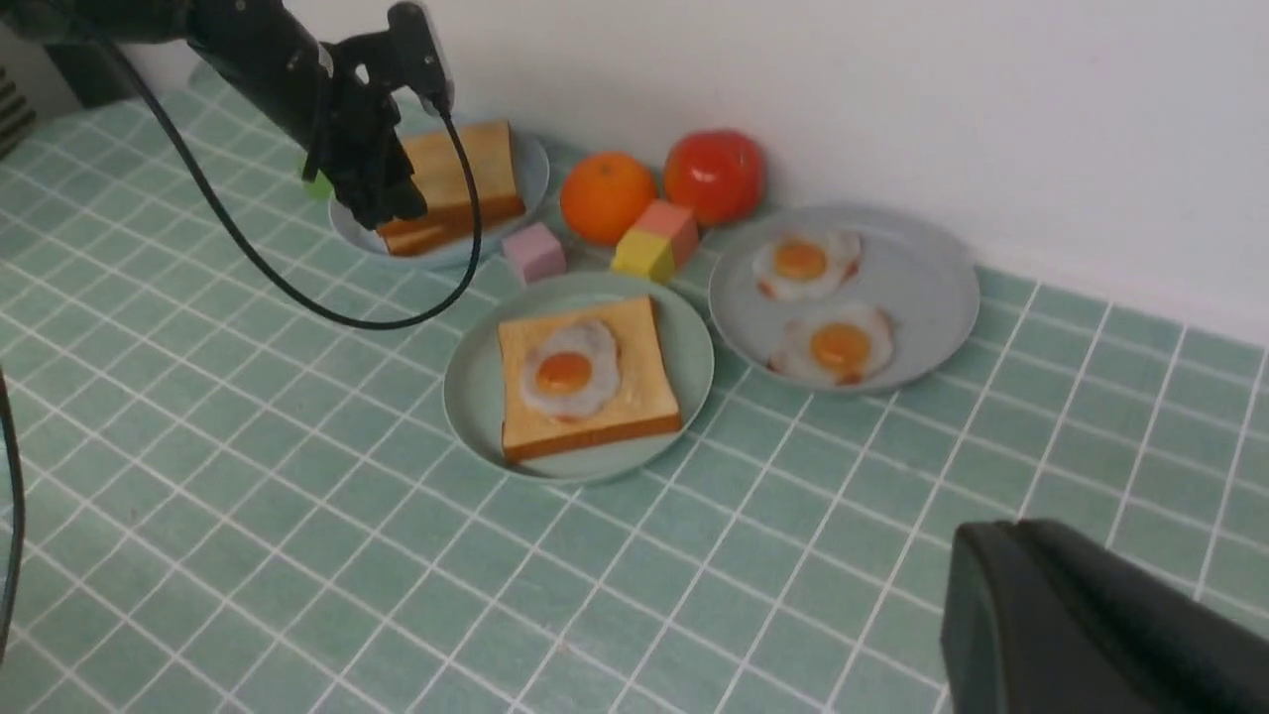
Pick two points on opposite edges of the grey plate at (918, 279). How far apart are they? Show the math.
Real span: about 18.6 cm
Edges: (709, 299), (979, 299)
Span in pixels = 979 - 709 = 270 px
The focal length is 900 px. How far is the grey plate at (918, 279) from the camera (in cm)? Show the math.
Distance from the camera = focal length * real span / span in pixels = 900 * 18.6 / 270 = 62.0 cm
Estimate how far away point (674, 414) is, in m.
0.574
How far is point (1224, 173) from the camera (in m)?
0.526
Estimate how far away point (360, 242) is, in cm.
74.8
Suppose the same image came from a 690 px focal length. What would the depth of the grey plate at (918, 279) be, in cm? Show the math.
Distance from the camera = focal length * real span / span in pixels = 690 * 18.6 / 270 = 47.5 cm
